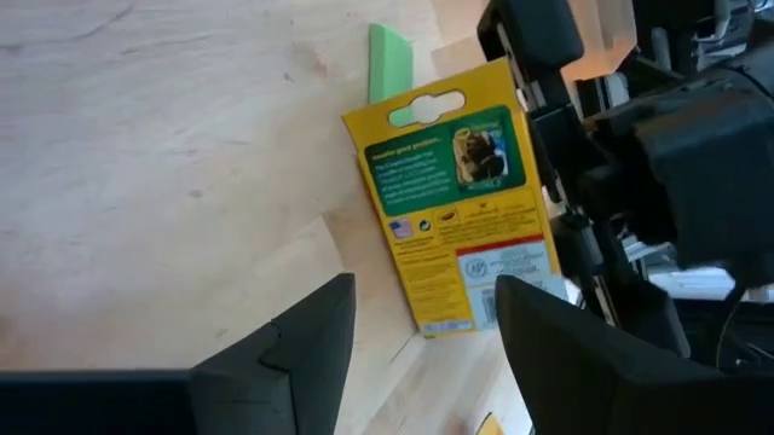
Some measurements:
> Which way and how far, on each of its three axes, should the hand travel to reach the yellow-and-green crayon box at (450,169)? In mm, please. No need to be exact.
15 millimetres to the right, then 19 millimetres up, then 65 millimetres forward
